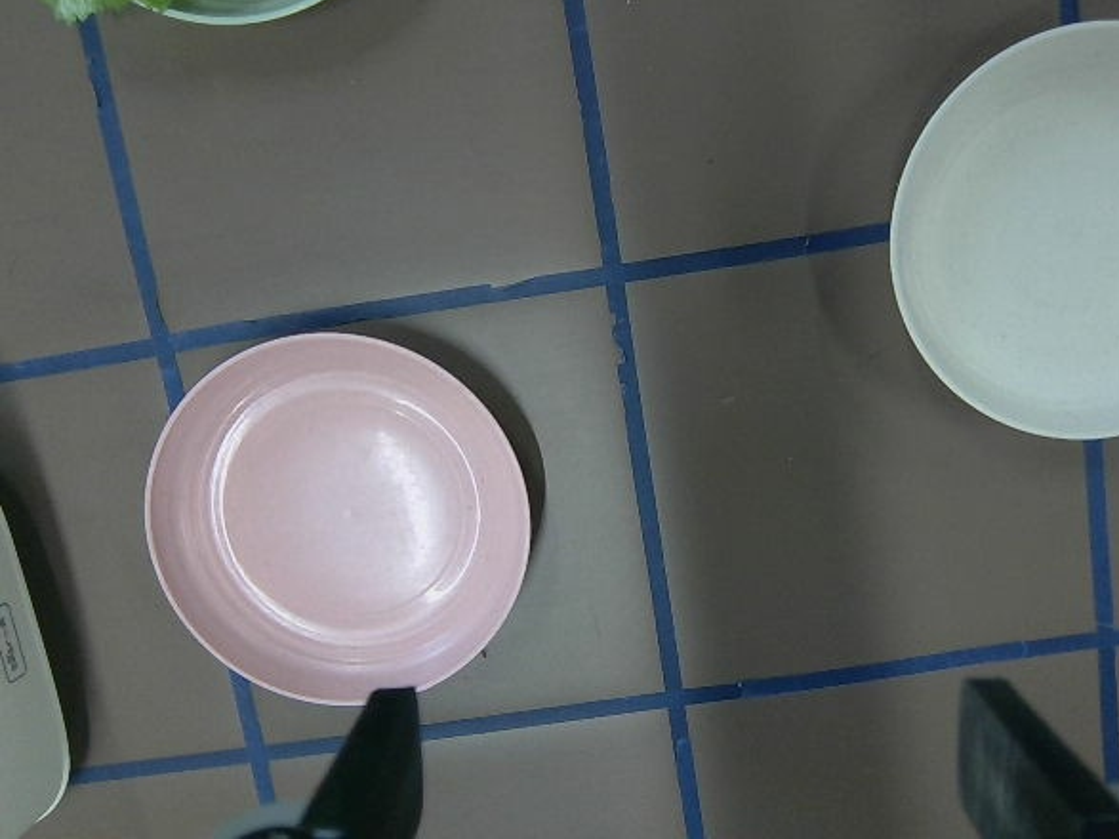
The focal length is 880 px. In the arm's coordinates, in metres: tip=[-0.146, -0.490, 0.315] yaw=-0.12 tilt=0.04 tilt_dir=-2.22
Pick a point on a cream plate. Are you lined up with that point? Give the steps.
Cream plate: at (1057, 231)
Where the gripper would land: (649, 409)
Offset right in the picture ≈ 0.209 m
Offset up in the picture ≈ 0.093 m
Picture right, in the arm's axes = (cos(yaw), sin(yaw)) = (cos(-0.12), sin(-0.12)) = (0.993, -0.120)
Picture up, in the arm's axes = (-sin(yaw), cos(yaw)) = (0.120, 0.993)
Move = offset right × picture right + offset up × picture up = 0.209 × (0.993, -0.120) + 0.093 × (0.120, 0.993) = (0.219, 0.067) m
Target = tip + move = (-0.146, -0.490) + (0.219, 0.067) = (0.073, -0.423) m
Length of the move = √(0.219² + 0.067²) = 0.229 m
Lined up (within 0.02 m)? 0.229 ≥ 0.02, so no
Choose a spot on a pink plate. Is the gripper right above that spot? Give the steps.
Pink plate: at (340, 515)
Where the gripper would land: (649, 409)
Offset right in the picture ≈ -0.171 m
Offset up in the picture ≈ -0.059 m
Picture right, in the arm's axes = (cos(yaw), sin(yaw)) = (cos(-0.12), sin(-0.12)) = (0.993, -0.120)
Picture up, in the arm's axes = (-sin(yaw), cos(yaw)) = (0.120, 0.993)
Move = offset right × picture right + offset up × picture up = -0.171 × (0.993, -0.120) + (-0.059) × (0.120, 0.993) = (-0.177, -0.038) m
Target = tip + move = (-0.146, -0.490) + (-0.177, -0.038) = (-0.323, -0.528) m
Length of the move = √((-0.177)² + (-0.038)²) = 0.181 m
Lined up (within 0.02 m)? 0.181 ≥ 0.02, so no
